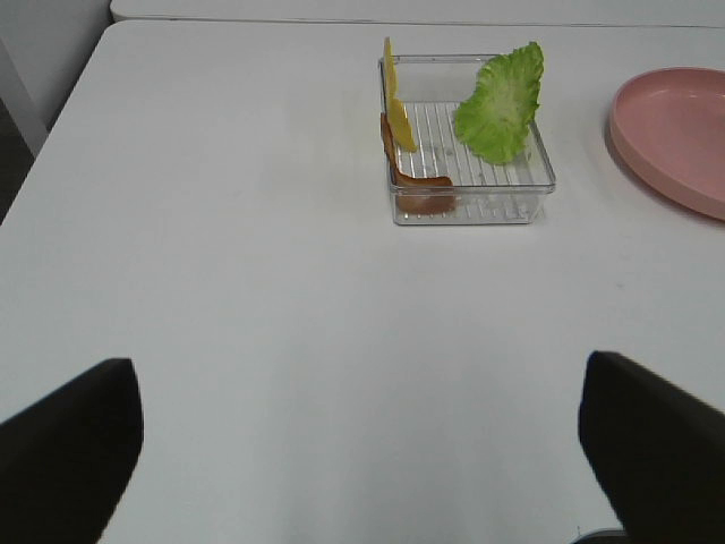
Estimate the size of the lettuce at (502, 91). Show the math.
Actual span: about 10.0 cm
Opposite edges: (481, 158), (516, 48)
Span in the image = sqrt((516 - 481)^2 + (158 - 48)^2) = 115 px
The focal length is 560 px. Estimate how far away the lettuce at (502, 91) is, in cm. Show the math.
Depth = focal length * actual span / span in the image = 560 * 10.0 / 115 = 48.7 cm
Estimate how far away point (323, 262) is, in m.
0.446
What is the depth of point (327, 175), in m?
0.512
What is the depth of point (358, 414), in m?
0.364
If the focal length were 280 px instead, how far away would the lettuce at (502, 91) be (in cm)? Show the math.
Depth = focal length * actual span / span in the image = 280 * 10.0 / 115 = 24.3 cm
